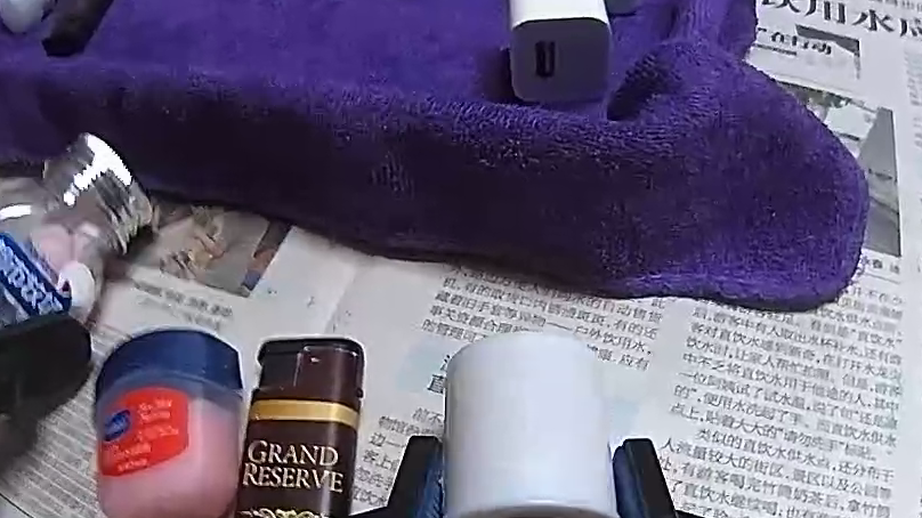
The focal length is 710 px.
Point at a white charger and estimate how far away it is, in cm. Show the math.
Pixel: (559, 34)
Edge pixels: (509, 36), (610, 34)
Size in the image = √((610 − 509)² + (36 − 34)²) = 101 px
Actual size ≈ 2.5 cm
Distance = focal length × actual size / size in the image = 710 × 2.5 / 101 = 17.6 cm
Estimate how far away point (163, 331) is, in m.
0.128
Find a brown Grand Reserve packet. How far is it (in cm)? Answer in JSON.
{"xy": [294, 474], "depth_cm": 12.0}
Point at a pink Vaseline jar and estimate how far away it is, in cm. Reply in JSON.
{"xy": [169, 439], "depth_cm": 11.5}
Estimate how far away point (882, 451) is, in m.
0.127
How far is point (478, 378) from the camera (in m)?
0.112
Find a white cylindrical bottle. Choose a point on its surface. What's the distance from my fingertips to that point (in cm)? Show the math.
Where the fingertips would meet: at (535, 476), depth ≈ 12.9 cm
White cylindrical bottle: at (531, 445), depth ≈ 10.3 cm
Forward = object depth − fingertip depth = 10.3 − 12.9 = -2.6 cm
Right of the fingertips ≈ -0.1 cm
Down from the fingertips ≈ -1.2 cm
Distance = √(forward² + right² + down²) = √((-2.6)² + (-0.1)² + (-1.2)²) = 2.9 cm
